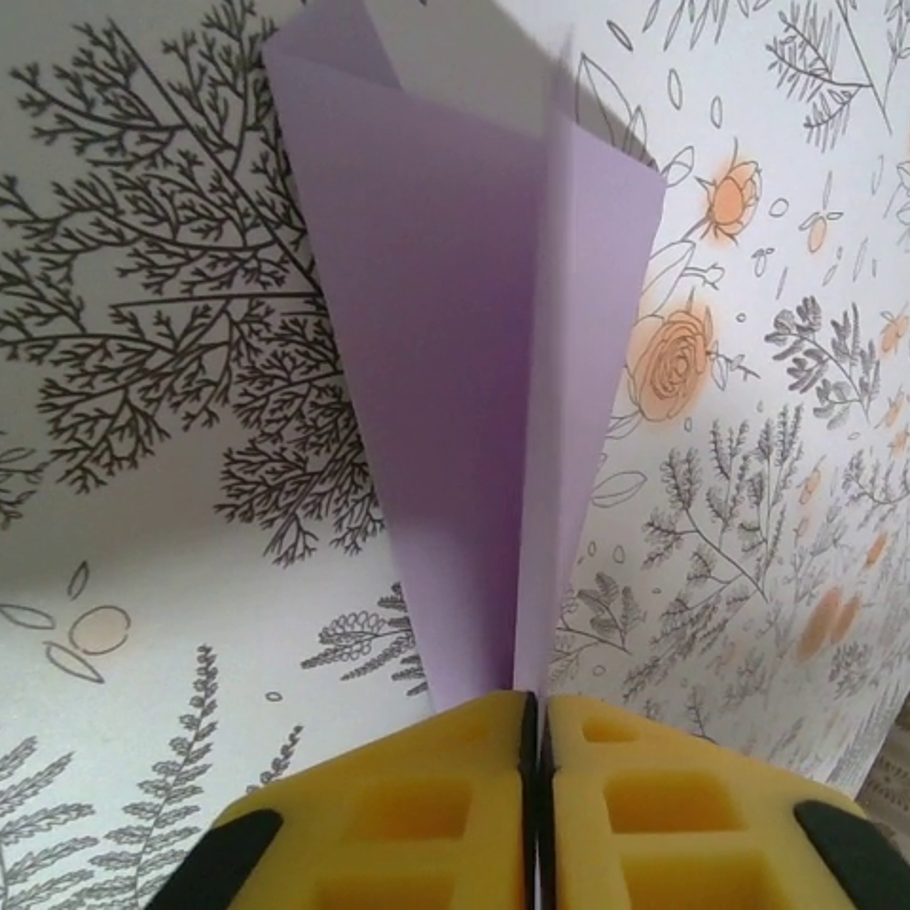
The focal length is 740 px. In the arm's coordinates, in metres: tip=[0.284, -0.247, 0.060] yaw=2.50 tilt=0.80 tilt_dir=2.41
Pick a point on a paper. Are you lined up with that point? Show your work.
Paper: at (482, 397)
Where the gripper would land, going straight down: (336, 572)
Offset right in the image ≈ 0.029 m
Offset up in the image ≈ 0.023 m
Image right, in the arm's axes = (cos(yaw), sin(yaw)) = (cos(2.50), sin(2.50)) = (-0.801, 0.598)
Image up, in the arm's axes = (-sin(yaw), cos(yaw)) = (-0.598, -0.801)
Move = offset right × image right + offset up × image up = 0.029 × (-0.801, 0.598) + 0.023 × (-0.598, -0.801) = (-0.037, -0.001) m
Target = tip + move = (0.284, -0.247) + (-0.037, -0.001) = (0.247, -0.248) m
Length of the move = √((-0.037)² + (-0.001)²) = 0.037 m
Lined up (within 0.02 m)? 0.037 ≥ 0.02, so no
